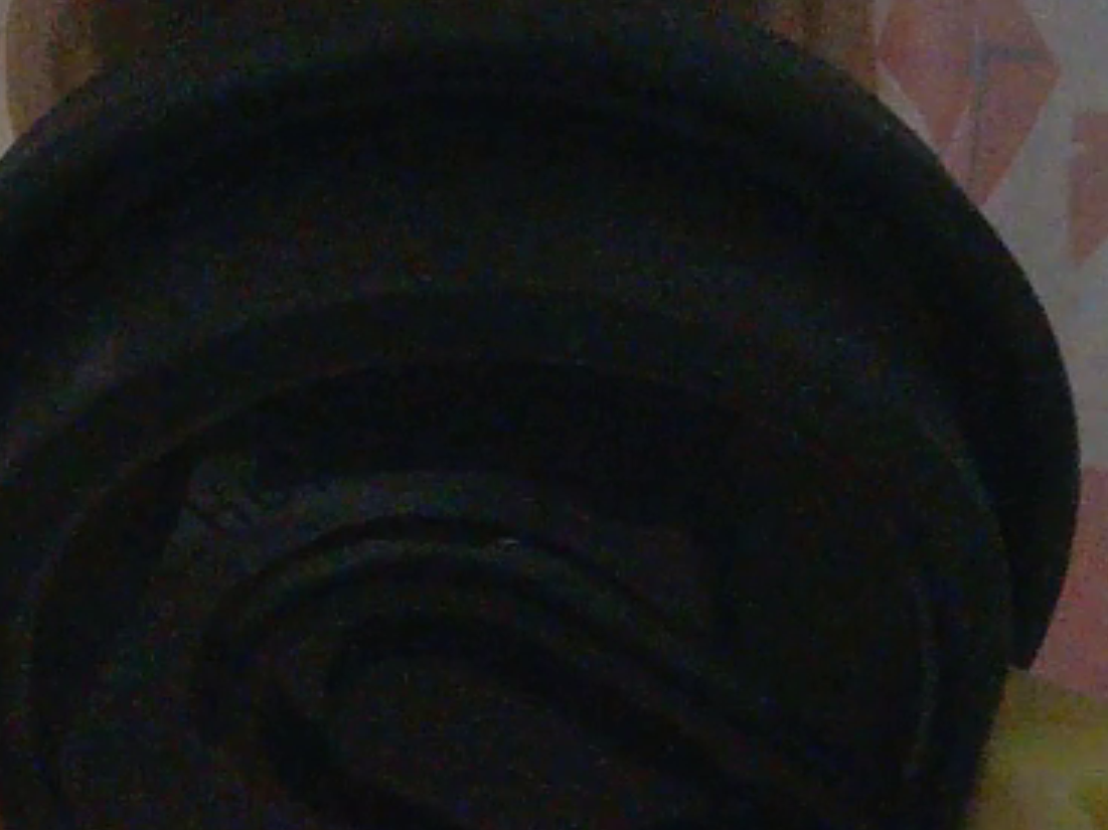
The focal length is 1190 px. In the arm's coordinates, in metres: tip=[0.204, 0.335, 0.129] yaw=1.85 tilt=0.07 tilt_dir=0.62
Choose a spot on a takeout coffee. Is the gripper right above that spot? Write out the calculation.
Takeout coffee: pixel (469, 559)
Going straight down, the gripper lands at: (479, 710)
Offset right in the image: about -0.001 m
Offset up in the image: about 0.029 m
Image right, in the arm's axes = (cos(yaw), sin(yaw)) = (cos(1.85), sin(1.85)) = (-0.276, 0.961)
Image up, in the arm's axes = (-sin(yaw), cos(yaw)) = (-0.961, -0.276)
Move = offset right * image right + offset up * image up = -0.001 * (-0.276, 0.961) + 0.029 * (-0.961, -0.276) = (-0.028, -0.009) m
Target = tip + move = (0.204, 0.335) + (-0.028, -0.009) = (0.176, 0.326) m
Distance to move = sqrt((-0.028)^2 + (-0.009)^2) = 0.029 m
Lined up (within 0.02 m)? 0.029 >= 0.02, so no
